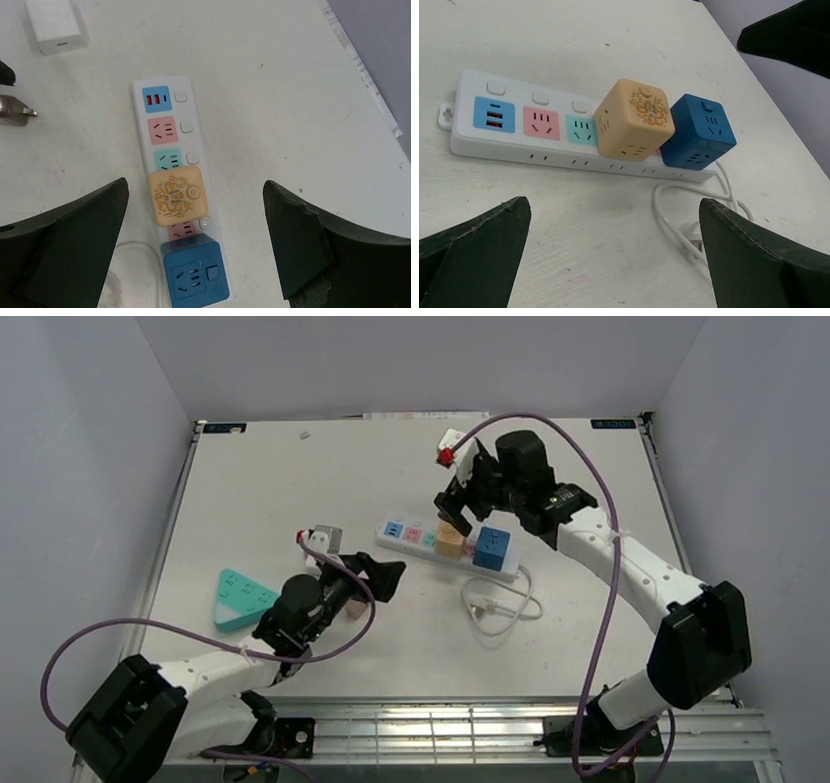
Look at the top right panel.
**What's the camera's distance to the tan plug at pixel (x=632, y=117), in inches?**
Depth: 10.8 in.

**How far back from the lens is the blue plug at pixel (x=697, y=131), in inches?**
Estimated at 12.4 in.

**Calculate the distance from the blue plug at pixel (x=697, y=131) to the tan plug at pixel (x=632, y=117). (Unit: inches)**
Just about 3.1 in.

**I want to know how far the point at (x=759, y=115) is from the camera. (Unit: inches)**
Close to 24.0 in.

**Is it more than 6 in from the camera to the point at (x=540, y=280)? True or false?**
True.

**What's the camera depth reading for the point at (x=777, y=238), in inches?**
It's 3.6 in away.

**Depth reading at the point at (x=513, y=53), in inches?**
That's 14.5 in.

**Is the point at (x=675, y=133) in excess of 9.3 in from the lens? True or false?**
True.

